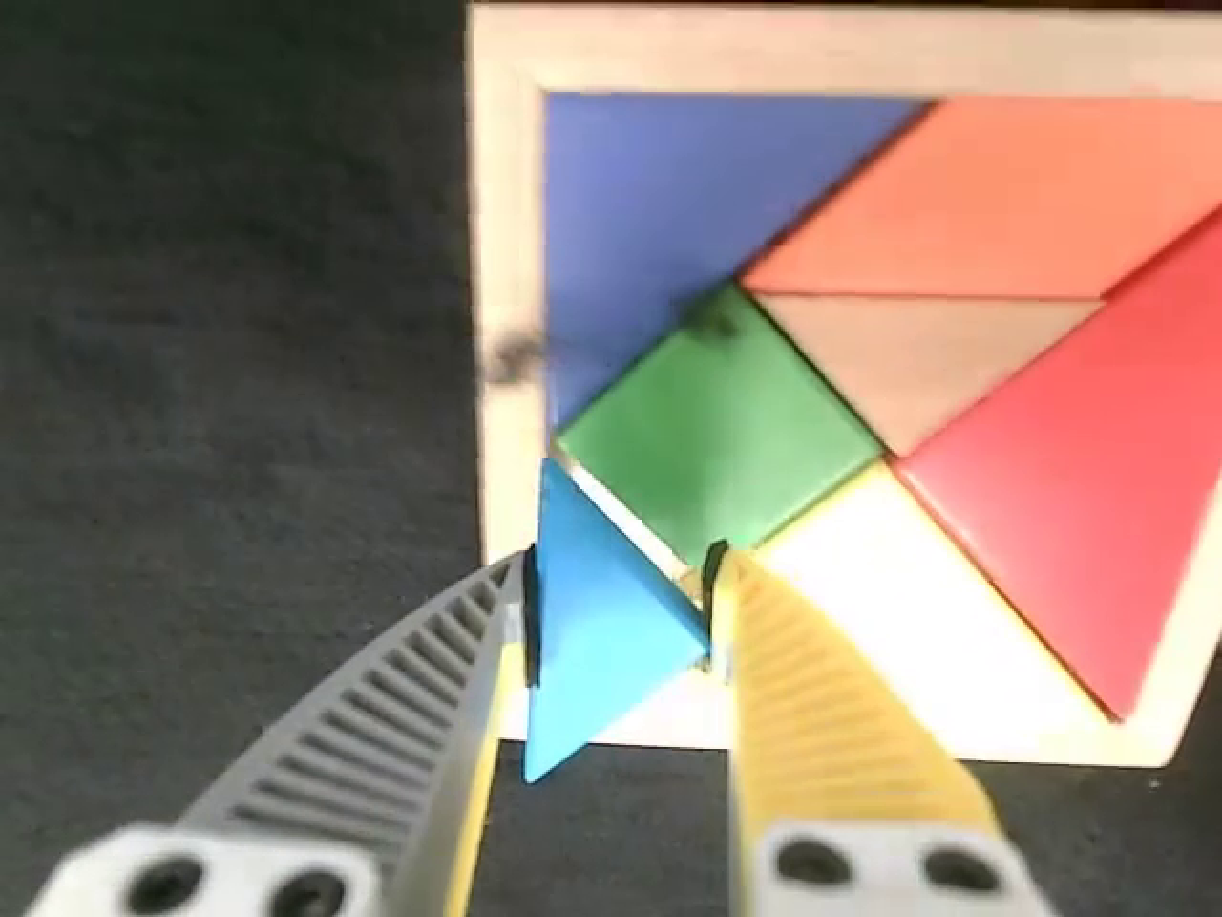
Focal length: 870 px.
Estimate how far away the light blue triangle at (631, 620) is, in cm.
11.9
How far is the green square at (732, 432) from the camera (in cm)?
13.2
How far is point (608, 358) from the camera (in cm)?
12.9
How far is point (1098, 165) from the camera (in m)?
0.11
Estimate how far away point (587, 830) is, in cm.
17.4
